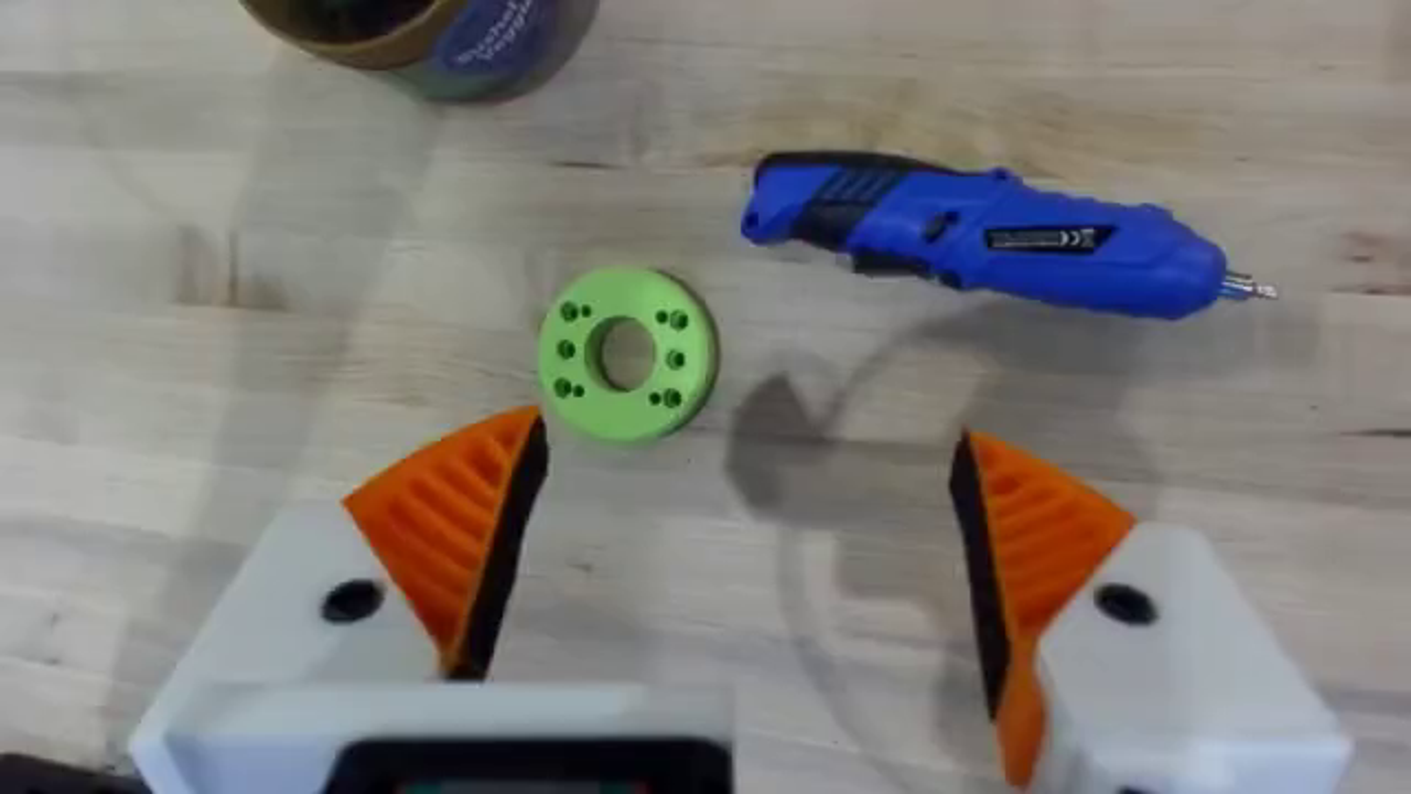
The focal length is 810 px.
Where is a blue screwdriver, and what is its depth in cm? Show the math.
Location: (966, 230)
Edge pixels: (752, 194), (1226, 268)
Apparent size = sqrt((1226 - 752)^2 + (268 - 194)^2) = 480 px
Real size: about 20.0 cm
Distance = focal length * real size / apparent size = 810 * 20.0 / 480 = 33.8 cm
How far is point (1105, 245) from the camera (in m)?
0.331
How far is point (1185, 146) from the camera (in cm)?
36.2
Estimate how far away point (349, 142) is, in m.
0.458
